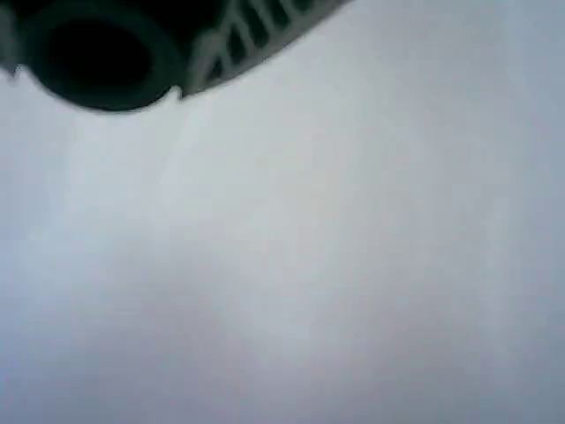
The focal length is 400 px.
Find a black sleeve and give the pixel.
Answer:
(98, 53)

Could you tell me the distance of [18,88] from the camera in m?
0.181
